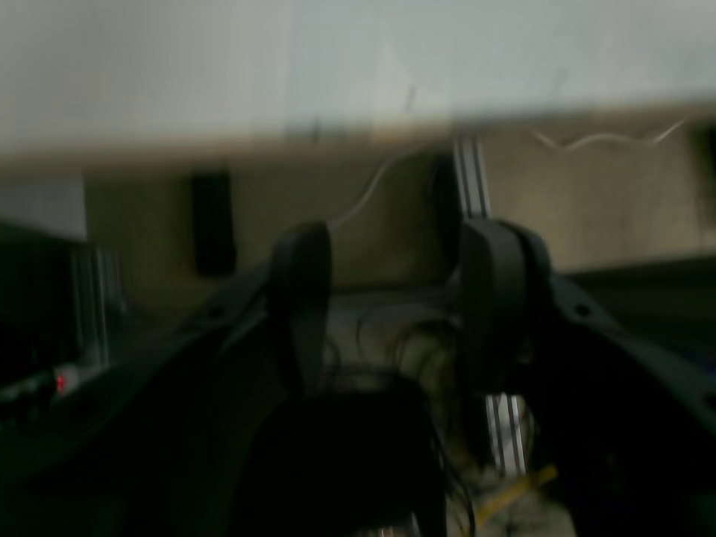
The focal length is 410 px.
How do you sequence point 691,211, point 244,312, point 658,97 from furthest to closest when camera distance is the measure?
point 691,211 → point 658,97 → point 244,312

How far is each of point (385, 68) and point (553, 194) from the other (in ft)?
2.008

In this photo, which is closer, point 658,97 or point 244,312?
point 244,312

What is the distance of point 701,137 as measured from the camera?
0.639m

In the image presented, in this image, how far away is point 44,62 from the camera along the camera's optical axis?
15.8cm

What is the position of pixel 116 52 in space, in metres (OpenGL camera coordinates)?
(-0.085, 0.077, -0.156)

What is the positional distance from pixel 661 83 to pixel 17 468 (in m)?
0.201

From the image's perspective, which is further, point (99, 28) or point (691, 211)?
point (691, 211)

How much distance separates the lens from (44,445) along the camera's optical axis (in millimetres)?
53

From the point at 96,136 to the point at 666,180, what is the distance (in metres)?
0.799

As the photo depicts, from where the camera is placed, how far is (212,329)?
0.076 m

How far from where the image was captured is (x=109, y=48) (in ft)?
0.513

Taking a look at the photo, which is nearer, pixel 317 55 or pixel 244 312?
pixel 244 312

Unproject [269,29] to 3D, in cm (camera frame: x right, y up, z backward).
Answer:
(-3.1, 8.6, -15.1)

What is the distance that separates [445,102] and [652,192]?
27.20 inches

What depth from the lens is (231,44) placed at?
0.152 metres

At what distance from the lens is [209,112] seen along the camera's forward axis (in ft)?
0.501

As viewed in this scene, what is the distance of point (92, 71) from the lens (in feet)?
0.512

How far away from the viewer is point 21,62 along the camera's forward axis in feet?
0.522

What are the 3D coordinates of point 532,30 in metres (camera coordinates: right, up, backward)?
(0.065, 0.088, -0.143)

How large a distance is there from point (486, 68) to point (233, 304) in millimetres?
123

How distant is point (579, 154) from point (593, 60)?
0.610 m

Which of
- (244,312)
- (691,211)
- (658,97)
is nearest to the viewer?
(244,312)
